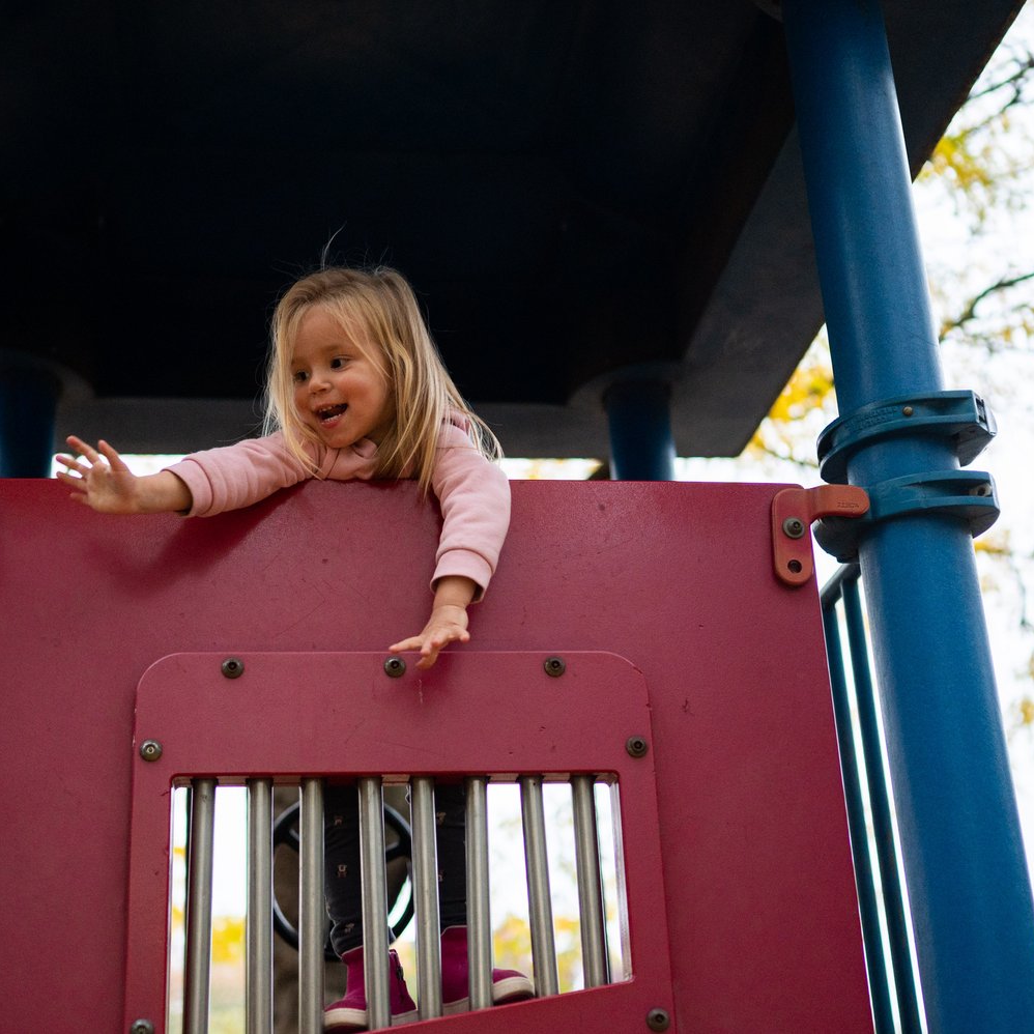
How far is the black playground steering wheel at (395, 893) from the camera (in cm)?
244.9
